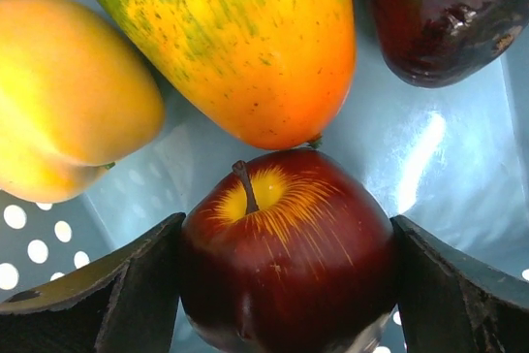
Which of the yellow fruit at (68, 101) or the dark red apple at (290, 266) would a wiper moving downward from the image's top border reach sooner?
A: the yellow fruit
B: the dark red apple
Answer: A
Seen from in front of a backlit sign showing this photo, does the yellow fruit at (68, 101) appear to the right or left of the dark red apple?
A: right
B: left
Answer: B
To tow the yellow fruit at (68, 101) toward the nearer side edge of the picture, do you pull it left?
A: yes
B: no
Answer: A
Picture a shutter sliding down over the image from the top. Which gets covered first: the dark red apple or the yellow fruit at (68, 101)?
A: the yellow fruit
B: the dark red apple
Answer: A
